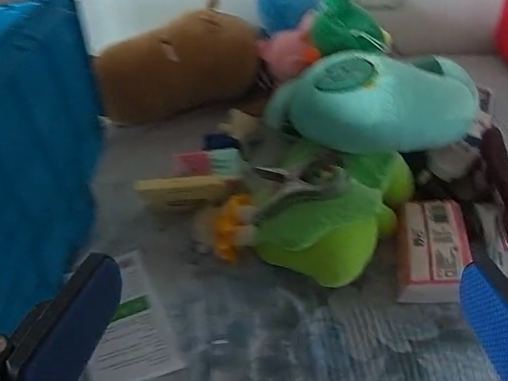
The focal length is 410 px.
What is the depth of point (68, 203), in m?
0.357
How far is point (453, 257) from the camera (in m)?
0.406
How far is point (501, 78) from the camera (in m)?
0.776
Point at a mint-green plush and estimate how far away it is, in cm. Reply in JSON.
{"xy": [375, 103], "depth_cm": 37.7}
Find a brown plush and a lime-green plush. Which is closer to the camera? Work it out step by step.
Brown plush: at (181, 77), depth ≈ 60.2 cm
Lime-green plush: at (328, 243), depth ≈ 39.4 cm
Comparison: 39.4 < 60.2
Closer: lime-green plush
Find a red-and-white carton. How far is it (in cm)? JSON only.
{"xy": [431, 250], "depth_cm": 41.6}
